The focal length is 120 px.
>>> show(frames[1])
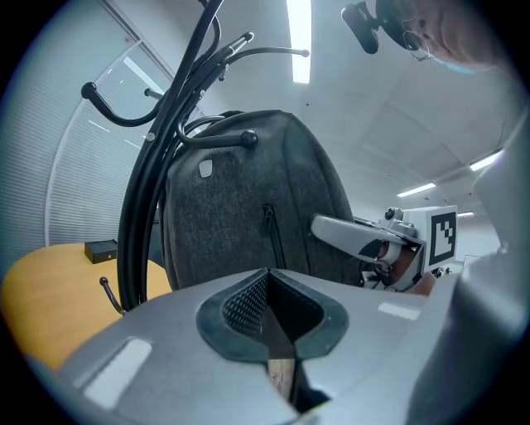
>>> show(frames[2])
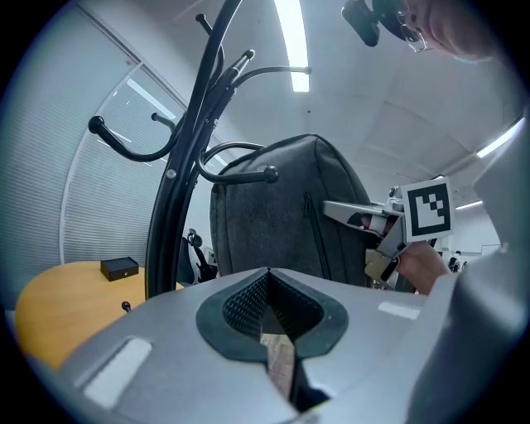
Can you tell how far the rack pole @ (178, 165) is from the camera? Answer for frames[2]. 0.13 meters
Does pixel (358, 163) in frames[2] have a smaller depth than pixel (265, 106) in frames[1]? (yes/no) No
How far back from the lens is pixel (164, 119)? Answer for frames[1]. 0.10 meters
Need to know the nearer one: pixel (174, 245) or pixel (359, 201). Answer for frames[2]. Pixel (174, 245)
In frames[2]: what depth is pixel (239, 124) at 1.91 meters
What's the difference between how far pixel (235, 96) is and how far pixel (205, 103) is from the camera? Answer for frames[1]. 0.40 meters
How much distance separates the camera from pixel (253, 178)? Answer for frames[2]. 0.14 meters
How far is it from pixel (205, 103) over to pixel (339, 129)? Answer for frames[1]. 2.58 meters
